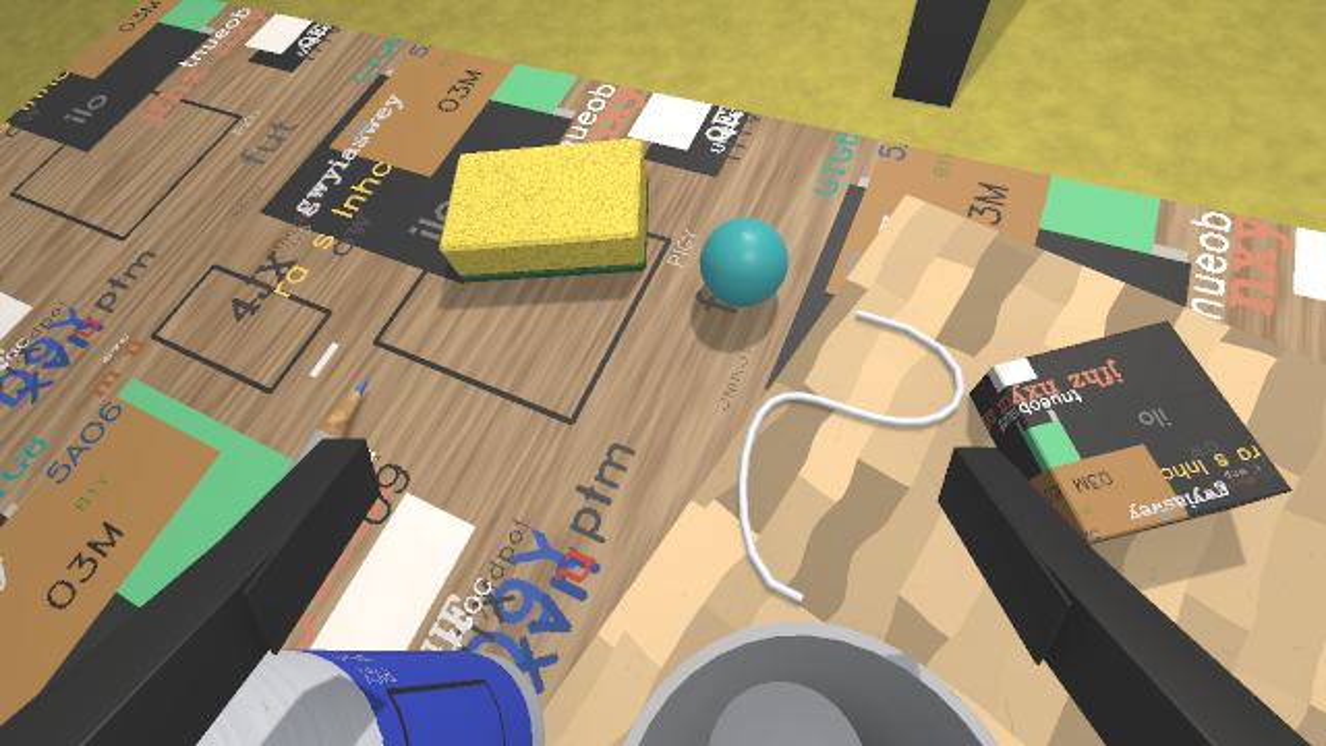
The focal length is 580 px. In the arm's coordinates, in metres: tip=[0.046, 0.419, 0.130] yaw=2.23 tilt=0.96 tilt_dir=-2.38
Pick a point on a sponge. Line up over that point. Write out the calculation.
Sponge: at (548, 212)
Where the gripper would land if lowered straight down: (707, 570)
Gap right in the image ≈ -0.078 m
Gap up in the image ≈ 0.173 m
Image right, in the arm's axes = (cos(yaw), sin(yaw)) = (cos(2.23), sin(2.23)) = (-0.612, 0.790)
Image up, in the arm's axes = (-sin(yaw), cos(yaw)) = (-0.790, -0.612)
Move = gap right · image right + gap up · image up = -0.078 · (-0.612, 0.790) + 0.173 · (-0.790, -0.612) = (-0.089, -0.167) m
Goal = tip + move = (0.046, 0.419) + (-0.089, -0.167) = (-0.043, 0.252) m
Distance to move = √((-0.089)² + (-0.167)²) = 0.189 m
Lined up to begin with (within 0.02 m)? 0.189 ≥ 0.02, so no
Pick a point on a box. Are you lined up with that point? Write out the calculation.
Box: at (1123, 434)
Where the gripper would land if lowered straight down: (707, 570)
Gap right in the image ≈ 0.156 m
Gap up in the image ≈ 0.045 m
Image right, in the arm's axes = (cos(yaw), sin(yaw)) = (cos(2.23), sin(2.23)) = (-0.612, 0.790)
Image up, in the arm's axes = (-sin(yaw), cos(yaw)) = (-0.790, -0.612)
Move = gap right · image right + gap up · image up = 0.156 · (-0.612, 0.790) + 0.045 · (-0.790, -0.612) = (-0.131, 0.096) m
Goal = tip + move = (0.046, 0.419) + (-0.131, 0.096) = (-0.085, 0.515) m
Distance to move = √((-0.131)² + 0.096²) = 0.162 m
Lined up (within 0.02 m)? 0.162 ≥ 0.02, so no
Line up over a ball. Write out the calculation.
Ball: at (744, 262)
Where the gripper would land if lowered straight down: (707, 570)
Gap right in the image ≈ 0.021 m
Gap up in the image ≈ 0.128 m
Image right, in the arm's axes = (cos(yaw), sin(yaw)) = (cos(2.23), sin(2.23)) = (-0.612, 0.790)
Image up, in the arm's axes = (-sin(yaw), cos(yaw)) = (-0.790, -0.612)
Move = gap right · image right + gap up · image up = 0.021 · (-0.612, 0.790) + 0.128 · (-0.790, -0.612) = (-0.114, -0.062) m
Goal = tip + move = (0.046, 0.419) + (-0.114, -0.062) = (-0.068, 0.357) m
Distance to move = √((-0.114)² + (-0.062)²) = 0.130 m
Lined up to begin with (within 0.02 m)? 0.130 ≥ 0.02, so no
